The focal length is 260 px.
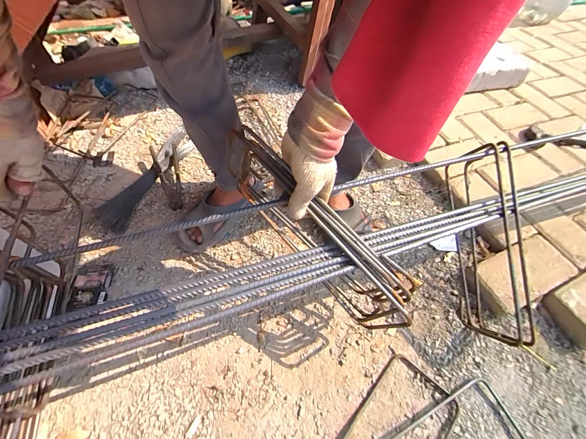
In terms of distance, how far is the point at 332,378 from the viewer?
447mm

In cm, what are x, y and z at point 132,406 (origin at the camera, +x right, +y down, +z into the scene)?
(-26.3, 30.7, 42.5)

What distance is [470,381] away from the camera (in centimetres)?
44.0

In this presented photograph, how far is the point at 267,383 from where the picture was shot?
0.45 meters

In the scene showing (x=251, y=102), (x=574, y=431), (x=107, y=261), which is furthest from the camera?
(x=251, y=102)

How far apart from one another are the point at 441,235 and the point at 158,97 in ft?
3.15

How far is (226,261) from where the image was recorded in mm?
582

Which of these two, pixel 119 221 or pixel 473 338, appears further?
pixel 119 221

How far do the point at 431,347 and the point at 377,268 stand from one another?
0.807ft

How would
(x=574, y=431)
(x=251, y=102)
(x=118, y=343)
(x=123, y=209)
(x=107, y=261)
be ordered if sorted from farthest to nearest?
(x=251, y=102)
(x=123, y=209)
(x=107, y=261)
(x=574, y=431)
(x=118, y=343)

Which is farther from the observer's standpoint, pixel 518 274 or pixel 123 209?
pixel 123 209

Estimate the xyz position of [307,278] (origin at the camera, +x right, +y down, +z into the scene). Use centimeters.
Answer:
(2.1, 8.3, 36.5)

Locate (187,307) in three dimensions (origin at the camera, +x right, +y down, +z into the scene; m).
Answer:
(-0.134, 0.111, 0.327)

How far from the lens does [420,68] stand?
0.418ft

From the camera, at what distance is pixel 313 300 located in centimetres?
52.8

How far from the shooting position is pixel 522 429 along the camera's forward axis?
40.4 centimetres

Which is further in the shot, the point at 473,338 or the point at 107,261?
the point at 107,261

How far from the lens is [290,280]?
360mm

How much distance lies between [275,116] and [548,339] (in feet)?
2.79

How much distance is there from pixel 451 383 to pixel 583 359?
8.93 inches

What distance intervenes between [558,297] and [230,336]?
0.61 meters

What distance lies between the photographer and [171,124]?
83.4 cm

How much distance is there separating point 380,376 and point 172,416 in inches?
13.77
